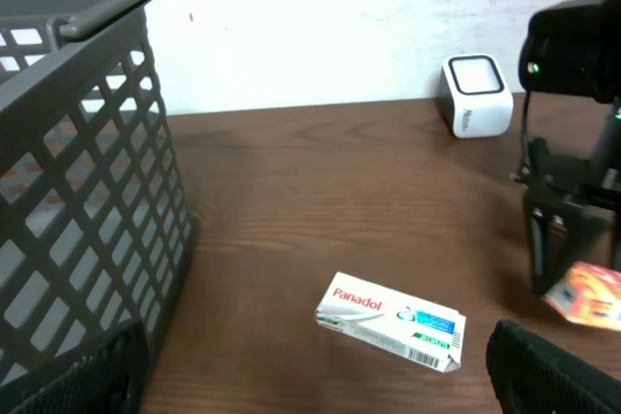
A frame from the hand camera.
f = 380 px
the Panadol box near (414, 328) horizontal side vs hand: Right.
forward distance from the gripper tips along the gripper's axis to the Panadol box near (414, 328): 7.0 inches.
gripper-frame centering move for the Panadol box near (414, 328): Right: 3.4 inches / down: 6.6 inches.
